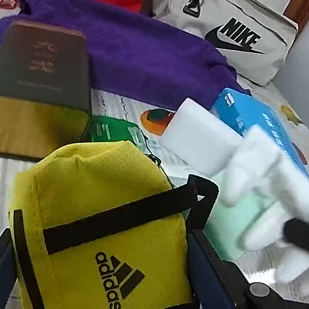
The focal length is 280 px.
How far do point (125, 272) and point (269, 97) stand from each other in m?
0.58

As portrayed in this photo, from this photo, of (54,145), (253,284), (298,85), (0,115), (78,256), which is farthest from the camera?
(298,85)

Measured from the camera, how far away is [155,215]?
0.376 feet

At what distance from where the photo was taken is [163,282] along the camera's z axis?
4.03 inches

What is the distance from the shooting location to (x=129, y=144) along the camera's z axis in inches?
4.64

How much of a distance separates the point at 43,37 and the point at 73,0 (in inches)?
9.29

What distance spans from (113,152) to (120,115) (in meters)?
0.19

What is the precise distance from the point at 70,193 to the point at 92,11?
409mm

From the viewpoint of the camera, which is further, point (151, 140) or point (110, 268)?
point (151, 140)

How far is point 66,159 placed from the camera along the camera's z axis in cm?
10.4

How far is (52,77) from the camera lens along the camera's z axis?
0.19 meters

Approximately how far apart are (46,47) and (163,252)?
0.19 meters

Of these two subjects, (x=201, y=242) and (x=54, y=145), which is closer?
(x=201, y=242)

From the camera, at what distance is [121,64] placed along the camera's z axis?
0.29 meters

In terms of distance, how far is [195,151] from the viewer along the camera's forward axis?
27.9 cm

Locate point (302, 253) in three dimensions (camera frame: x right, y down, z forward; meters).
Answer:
(0.125, 0.078, 0.197)

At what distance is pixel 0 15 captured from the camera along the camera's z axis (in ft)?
1.09

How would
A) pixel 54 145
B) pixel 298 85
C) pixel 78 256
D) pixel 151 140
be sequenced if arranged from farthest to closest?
pixel 298 85 > pixel 151 140 > pixel 54 145 > pixel 78 256

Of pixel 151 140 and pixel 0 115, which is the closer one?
pixel 0 115

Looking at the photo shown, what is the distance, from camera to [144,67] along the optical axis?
1.255ft

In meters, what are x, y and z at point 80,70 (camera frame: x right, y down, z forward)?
(-0.056, -0.066, 0.207)

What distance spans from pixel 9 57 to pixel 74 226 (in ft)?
0.49

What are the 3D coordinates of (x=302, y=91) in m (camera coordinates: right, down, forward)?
(0.445, -0.183, 0.732)
